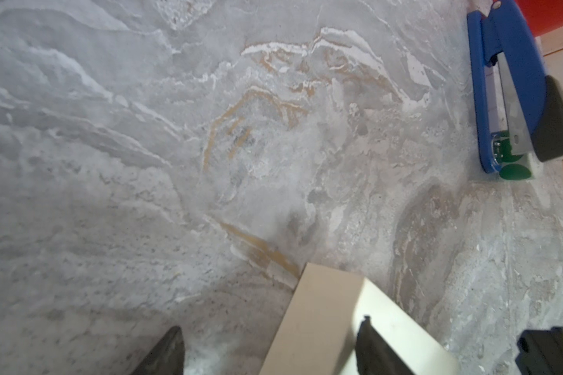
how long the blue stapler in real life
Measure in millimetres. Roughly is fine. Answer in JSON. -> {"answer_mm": 135}
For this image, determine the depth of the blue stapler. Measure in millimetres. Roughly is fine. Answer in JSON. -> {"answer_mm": 226}
